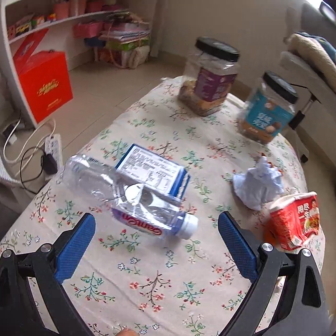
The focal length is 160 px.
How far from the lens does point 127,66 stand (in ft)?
3.116

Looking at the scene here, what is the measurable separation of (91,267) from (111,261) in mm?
29

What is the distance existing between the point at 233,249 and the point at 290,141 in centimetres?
89.6

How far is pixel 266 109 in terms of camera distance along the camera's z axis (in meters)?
0.268

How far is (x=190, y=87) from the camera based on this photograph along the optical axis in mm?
315

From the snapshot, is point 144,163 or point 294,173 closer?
point 144,163

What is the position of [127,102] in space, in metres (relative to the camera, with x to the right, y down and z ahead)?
(-0.203, -0.335, 0.746)

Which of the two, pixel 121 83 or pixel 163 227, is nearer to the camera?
pixel 163 227

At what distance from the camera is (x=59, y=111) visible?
63.5 cm

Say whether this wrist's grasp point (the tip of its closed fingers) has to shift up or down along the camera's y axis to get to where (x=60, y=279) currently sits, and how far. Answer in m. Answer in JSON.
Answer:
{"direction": "down", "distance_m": 0.017}

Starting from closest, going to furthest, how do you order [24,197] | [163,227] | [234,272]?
[163,227], [234,272], [24,197]

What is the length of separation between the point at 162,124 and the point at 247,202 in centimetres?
21.3

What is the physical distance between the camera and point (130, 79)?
87.1 centimetres

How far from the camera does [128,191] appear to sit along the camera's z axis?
17.5 centimetres

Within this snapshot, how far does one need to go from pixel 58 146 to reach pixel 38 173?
133 mm

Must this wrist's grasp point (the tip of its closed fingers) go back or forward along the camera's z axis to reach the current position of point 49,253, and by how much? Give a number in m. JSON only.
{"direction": "back", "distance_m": 0.075}

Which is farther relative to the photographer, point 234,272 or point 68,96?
point 68,96

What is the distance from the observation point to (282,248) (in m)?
0.198

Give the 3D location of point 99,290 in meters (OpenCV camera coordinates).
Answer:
(-0.083, 0.155, 0.143)

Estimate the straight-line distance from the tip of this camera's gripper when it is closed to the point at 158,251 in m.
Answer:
0.092

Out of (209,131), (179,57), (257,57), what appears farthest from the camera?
(179,57)

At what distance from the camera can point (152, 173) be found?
227 millimetres

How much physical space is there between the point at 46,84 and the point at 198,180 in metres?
0.758

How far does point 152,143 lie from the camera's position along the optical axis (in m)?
0.279

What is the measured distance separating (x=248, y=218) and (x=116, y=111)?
2.287ft

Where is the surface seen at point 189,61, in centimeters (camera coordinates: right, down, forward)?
(4.8, -21.9, 27.3)

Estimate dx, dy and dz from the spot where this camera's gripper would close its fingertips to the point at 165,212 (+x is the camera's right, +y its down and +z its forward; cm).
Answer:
(0.7, 1.1, 3.9)
